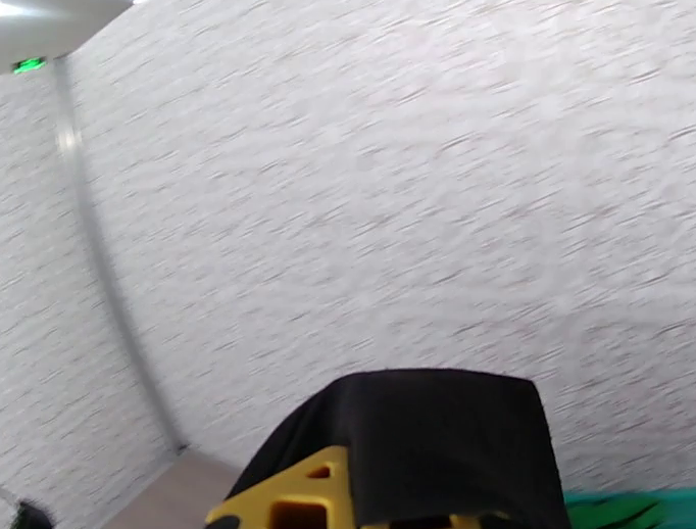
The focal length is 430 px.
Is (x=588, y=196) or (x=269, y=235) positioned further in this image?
(x=269, y=235)

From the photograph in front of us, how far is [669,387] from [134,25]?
0.956m

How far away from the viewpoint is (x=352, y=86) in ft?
1.482

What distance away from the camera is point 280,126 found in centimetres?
51.3

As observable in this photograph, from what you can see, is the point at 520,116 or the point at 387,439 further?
the point at 520,116

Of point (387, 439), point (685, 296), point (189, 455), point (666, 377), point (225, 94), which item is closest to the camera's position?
point (387, 439)

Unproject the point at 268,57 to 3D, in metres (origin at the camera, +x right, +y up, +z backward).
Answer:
(-0.101, 0.256, -0.485)

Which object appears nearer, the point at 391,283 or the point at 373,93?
the point at 373,93

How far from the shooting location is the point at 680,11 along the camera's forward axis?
25.3 centimetres

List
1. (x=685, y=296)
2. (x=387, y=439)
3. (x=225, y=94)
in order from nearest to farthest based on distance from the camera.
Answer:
1. (x=387, y=439)
2. (x=685, y=296)
3. (x=225, y=94)

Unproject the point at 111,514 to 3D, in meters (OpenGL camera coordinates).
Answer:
(-0.548, -0.576, -0.733)

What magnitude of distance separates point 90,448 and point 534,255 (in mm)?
932

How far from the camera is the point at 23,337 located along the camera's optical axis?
0.646m

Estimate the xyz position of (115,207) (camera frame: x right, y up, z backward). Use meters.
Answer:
(-0.456, 0.107, -0.745)

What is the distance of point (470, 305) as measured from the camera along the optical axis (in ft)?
1.577

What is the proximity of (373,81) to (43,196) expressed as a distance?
0.700m

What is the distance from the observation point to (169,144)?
61.5cm

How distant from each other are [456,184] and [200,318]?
1.646 feet

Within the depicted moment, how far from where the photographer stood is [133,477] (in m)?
0.828

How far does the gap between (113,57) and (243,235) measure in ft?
1.415

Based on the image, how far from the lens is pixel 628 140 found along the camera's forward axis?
0.336 m

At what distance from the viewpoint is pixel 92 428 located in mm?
761

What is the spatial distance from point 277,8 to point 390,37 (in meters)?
0.159
